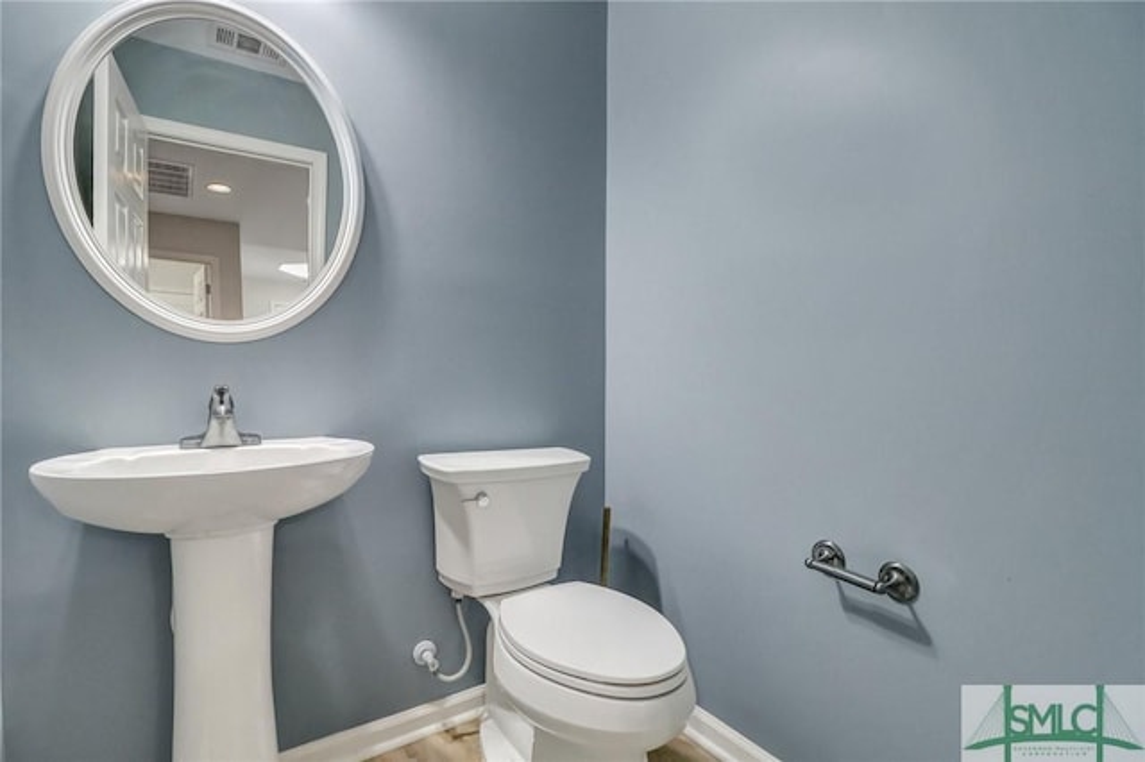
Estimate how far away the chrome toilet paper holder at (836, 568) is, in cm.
102.1
